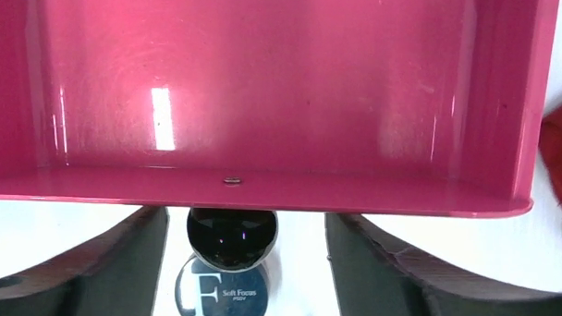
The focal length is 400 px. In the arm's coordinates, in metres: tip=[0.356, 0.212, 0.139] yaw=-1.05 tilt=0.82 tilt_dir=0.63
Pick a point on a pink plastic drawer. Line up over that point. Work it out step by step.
Pink plastic drawer: at (270, 74)
Spot straight below the gripper: (243, 208)
Error right in the image ≈ 0.010 m
Error up in the image ≈ 0.050 m
Image right, in the arm's axes = (cos(yaw), sin(yaw)) = (cos(-1.05), sin(-1.05)) = (0.498, -0.867)
Image up, in the arm's axes = (-sin(yaw), cos(yaw)) = (0.867, 0.498)
Move = error right × image right + error up × image up = 0.010 × (0.498, -0.867) + 0.050 × (0.867, 0.498) = (0.048, 0.016) m
Goal = tip + move = (0.356, 0.212) + (0.048, 0.016) = (0.404, 0.228) m
Length of the move = √(0.048² + 0.016²) = 0.051 m
Lined up before moving (within 0.02 m)? 0.051 ≥ 0.02, so no
